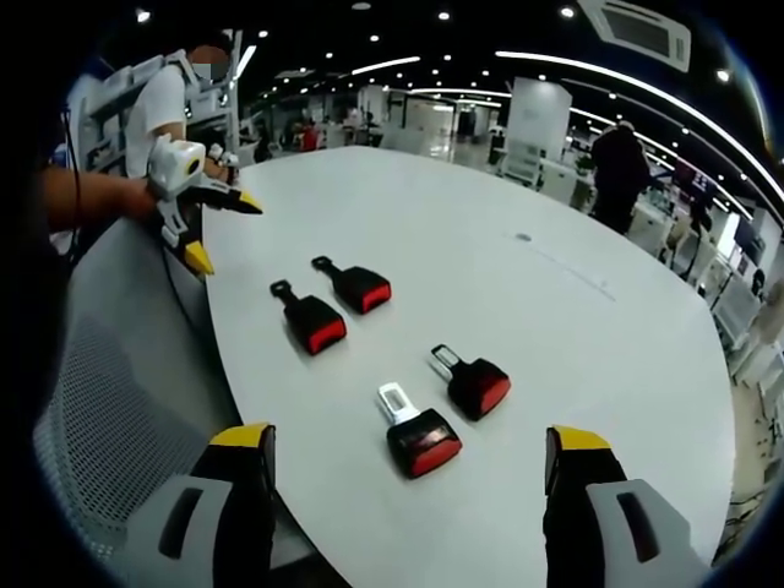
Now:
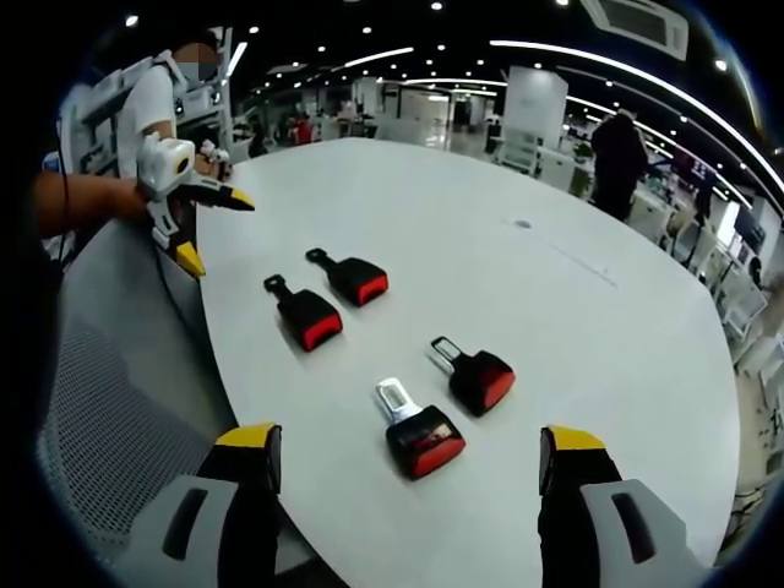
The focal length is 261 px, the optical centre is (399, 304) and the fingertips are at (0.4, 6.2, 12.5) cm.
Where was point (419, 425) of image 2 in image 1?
[419, 427]
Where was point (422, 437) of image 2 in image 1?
[420, 438]
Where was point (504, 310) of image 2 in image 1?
[502, 320]
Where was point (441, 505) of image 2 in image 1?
[438, 504]
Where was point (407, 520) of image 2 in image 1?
[405, 517]
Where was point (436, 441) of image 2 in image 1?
[434, 442]
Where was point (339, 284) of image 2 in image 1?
[344, 292]
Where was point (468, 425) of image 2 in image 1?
[465, 428]
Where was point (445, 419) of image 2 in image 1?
[443, 422]
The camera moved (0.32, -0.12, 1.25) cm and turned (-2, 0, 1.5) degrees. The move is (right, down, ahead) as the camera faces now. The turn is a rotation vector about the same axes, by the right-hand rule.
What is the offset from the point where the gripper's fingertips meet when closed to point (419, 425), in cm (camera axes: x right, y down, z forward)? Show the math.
Match in image 1: (419, 427)
Lens distortion: too large to triangulate
Estimated depth: about 18.9 cm
Right of the camera: about 1.6 cm
Down from the camera: about 9.6 cm
From the fingertips = (right, down, depth) - fingertips = (1.6, 9.6, 18.9) - (0.4, 6.2, 12.5) = (1.2, 3.4, 6.4) cm
If I closed now, would that point be between the fingertips? no
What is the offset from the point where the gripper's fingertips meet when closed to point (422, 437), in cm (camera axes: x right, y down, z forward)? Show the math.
Match in image 1: (420, 438)
Lens distortion: too large to triangulate
Estimated depth: about 18.1 cm
Right of the camera: about 1.7 cm
Down from the camera: about 10.3 cm
From the fingertips = (right, down, depth) - fingertips = (1.7, 10.3, 18.1) - (0.4, 6.2, 12.5) = (1.3, 4.1, 5.6) cm
If I closed now, would that point be between the fingertips? no
